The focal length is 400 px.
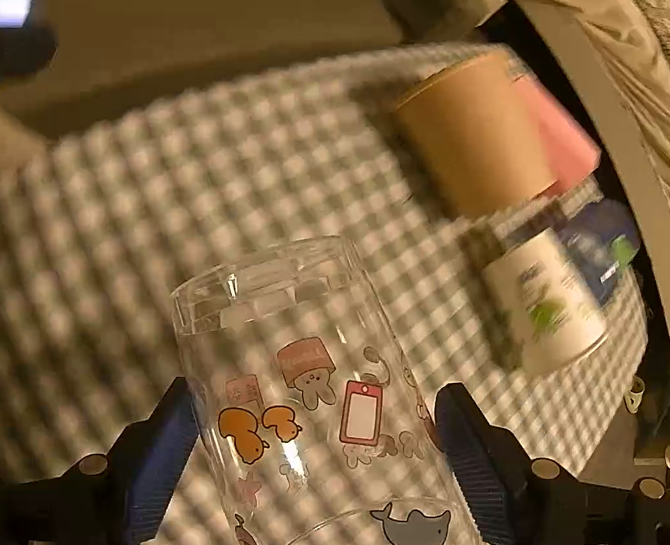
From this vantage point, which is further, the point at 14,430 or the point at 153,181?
the point at 153,181

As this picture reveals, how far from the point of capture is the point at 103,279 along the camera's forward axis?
167 mm

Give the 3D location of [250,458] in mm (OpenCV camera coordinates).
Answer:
(-19, 41, 82)

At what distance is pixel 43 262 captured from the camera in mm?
154

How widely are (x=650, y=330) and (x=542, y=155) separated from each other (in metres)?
1.526

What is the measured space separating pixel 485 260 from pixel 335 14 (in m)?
0.518

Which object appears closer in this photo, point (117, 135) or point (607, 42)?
point (117, 135)

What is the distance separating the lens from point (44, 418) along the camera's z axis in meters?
0.140

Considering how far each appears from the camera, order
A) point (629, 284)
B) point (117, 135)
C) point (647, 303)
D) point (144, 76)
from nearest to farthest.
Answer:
point (117, 135) < point (629, 284) < point (144, 76) < point (647, 303)

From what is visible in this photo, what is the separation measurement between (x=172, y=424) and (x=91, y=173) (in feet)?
0.491

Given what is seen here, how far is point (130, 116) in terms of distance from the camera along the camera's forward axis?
0.614 feet

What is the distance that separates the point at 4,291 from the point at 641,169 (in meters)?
1.398

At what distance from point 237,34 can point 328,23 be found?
0.158 m

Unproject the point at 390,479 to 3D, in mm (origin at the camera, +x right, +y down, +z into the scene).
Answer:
(12, 45, 79)

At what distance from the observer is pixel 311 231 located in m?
0.218

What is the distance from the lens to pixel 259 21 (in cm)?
50.1

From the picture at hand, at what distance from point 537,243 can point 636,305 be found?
0.283 metres

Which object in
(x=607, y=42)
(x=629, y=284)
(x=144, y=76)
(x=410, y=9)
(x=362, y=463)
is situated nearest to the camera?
(x=362, y=463)

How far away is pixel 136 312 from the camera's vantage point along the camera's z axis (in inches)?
6.73

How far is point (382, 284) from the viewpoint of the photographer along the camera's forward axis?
23.0cm

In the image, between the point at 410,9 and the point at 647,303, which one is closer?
the point at 410,9

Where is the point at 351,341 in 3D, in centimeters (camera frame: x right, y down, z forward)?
(0.4, 1.7, 9.6)

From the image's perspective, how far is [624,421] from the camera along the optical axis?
119.4cm
